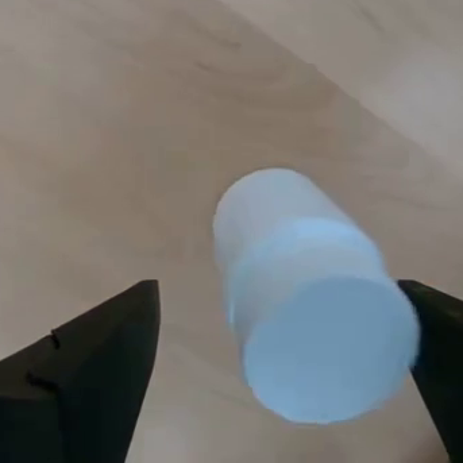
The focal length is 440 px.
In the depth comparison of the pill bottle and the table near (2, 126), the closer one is the pill bottle.
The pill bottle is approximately 3.5 cm in width.
